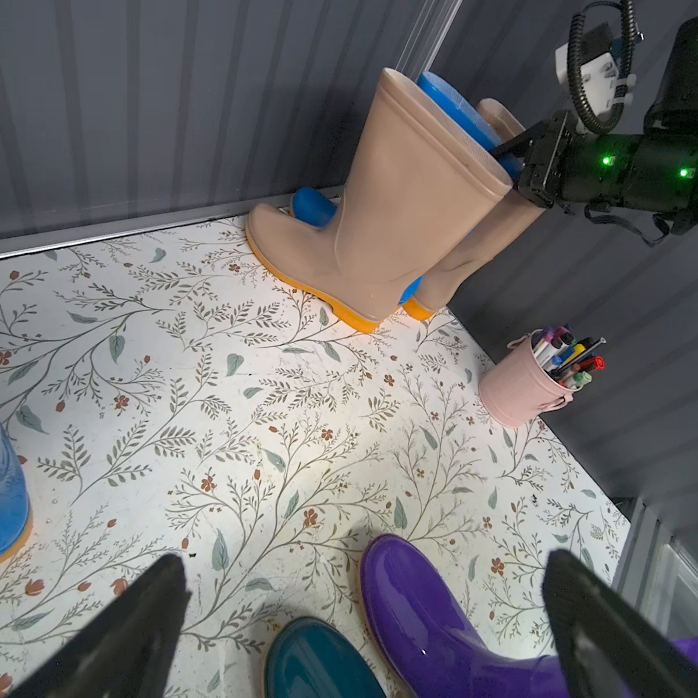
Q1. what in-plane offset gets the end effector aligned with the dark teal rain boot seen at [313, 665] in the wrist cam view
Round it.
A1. Left by 1 inch and down by 10 inches.

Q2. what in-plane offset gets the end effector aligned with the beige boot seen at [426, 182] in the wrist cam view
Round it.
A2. Right by 3 inches and up by 2 inches.

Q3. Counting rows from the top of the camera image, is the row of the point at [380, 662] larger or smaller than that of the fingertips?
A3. The row number is larger for the point at [380, 662].

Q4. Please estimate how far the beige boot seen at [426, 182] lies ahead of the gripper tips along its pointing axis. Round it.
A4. 15 inches.

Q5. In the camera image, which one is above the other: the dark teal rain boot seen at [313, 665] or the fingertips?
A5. In the camera image, the fingertips are above the dark teal rain boot seen at [313, 665].

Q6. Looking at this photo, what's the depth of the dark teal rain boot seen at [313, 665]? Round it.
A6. 12 inches.

